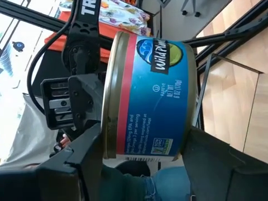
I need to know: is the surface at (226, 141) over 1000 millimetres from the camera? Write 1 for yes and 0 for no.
0
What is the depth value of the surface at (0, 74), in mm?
About 2832 millimetres
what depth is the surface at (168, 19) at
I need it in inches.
About 116.9 inches
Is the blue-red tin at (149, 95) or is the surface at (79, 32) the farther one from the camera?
The surface at (79, 32)
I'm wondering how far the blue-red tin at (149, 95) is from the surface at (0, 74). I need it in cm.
About 353.1 centimetres
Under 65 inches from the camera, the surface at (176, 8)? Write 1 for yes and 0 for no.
0
